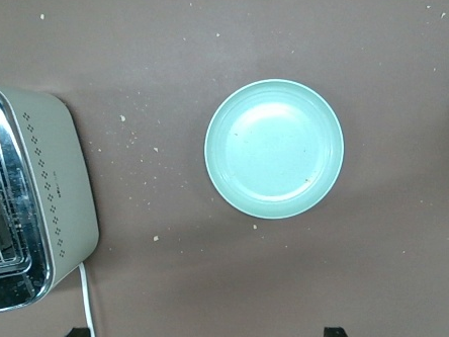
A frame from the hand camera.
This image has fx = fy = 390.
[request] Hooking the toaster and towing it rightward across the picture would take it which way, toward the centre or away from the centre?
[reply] toward the centre
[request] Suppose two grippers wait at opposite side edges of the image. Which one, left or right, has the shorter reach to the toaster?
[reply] left
